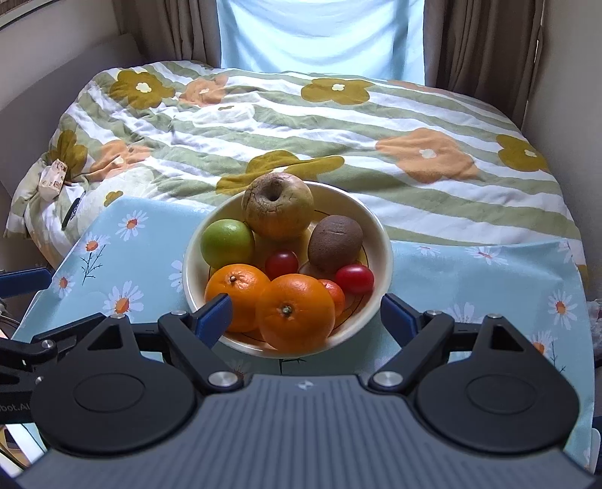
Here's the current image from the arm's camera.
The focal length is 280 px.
- Judging by depth only, is pixel (108, 149) nearer to the viewer than pixel (106, 197)?
- Nope
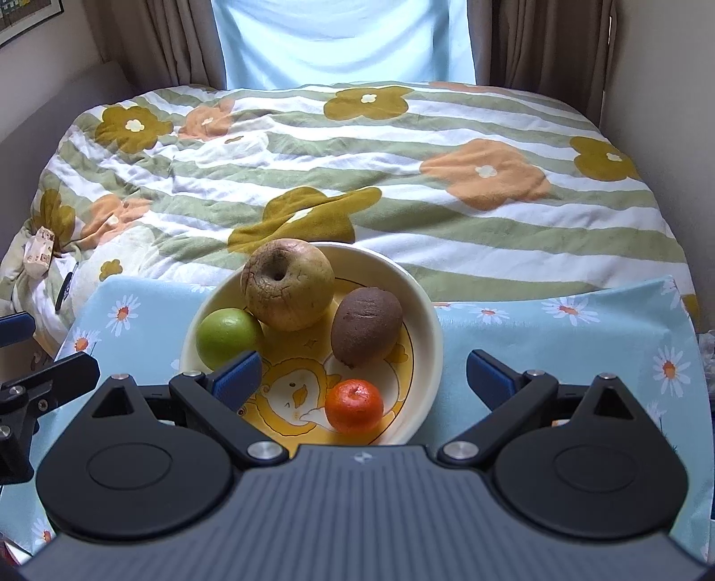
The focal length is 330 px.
- Judging by depth only, is pixel (162, 365) nearer to the viewer than pixel (150, 109)?
- Yep
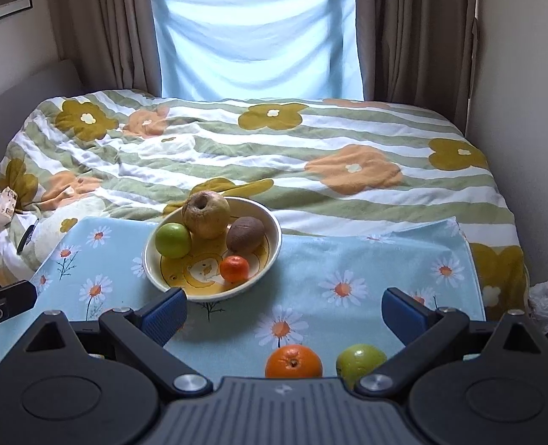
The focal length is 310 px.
- Judging by depth only, is pixel (109, 83) nearer to the viewer than pixel (422, 378)?
- Nope
